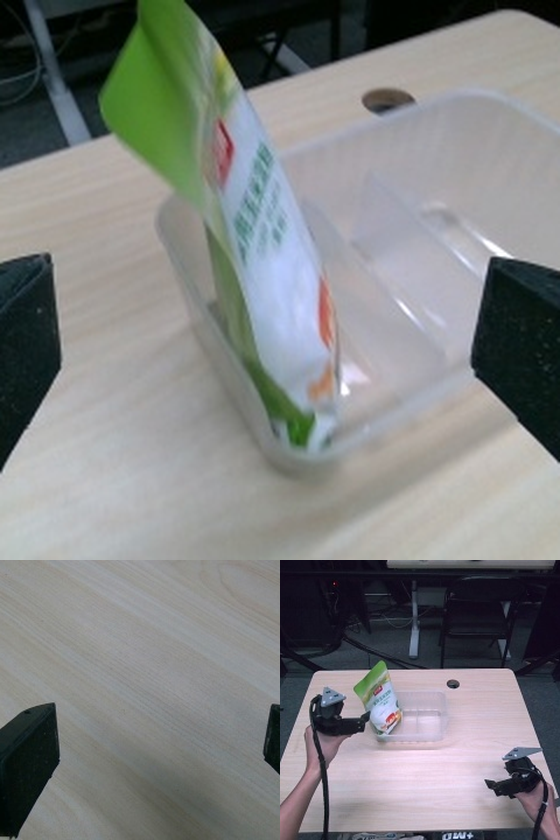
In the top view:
**Question:** What's the distance from my viewpoint to point (157, 449)? No need to be exact.
**Answer:** Roughly 268 mm.

**Question:** So which is further, point (106, 517) or the tray located at (542, 176)?
**Answer:** The tray located at (542, 176).

**Question:** Which is closer to where the photo was taken from, point (40, 439) or point (377, 169)?
**Answer:** Point (40, 439).

**Question:** In this picture, how far from the camera is point (456, 190)? No need to be exact.
**Answer:** Roughly 372 mm.

**Question:** Estimate depth: point (147, 311). No need to be exact.
**Answer:** Roughly 325 mm.

**Question:** Report the point-to-point distance between point (147, 311) and the tray located at (542, 176). No need to be exact.
**Answer:** Roughly 256 mm.

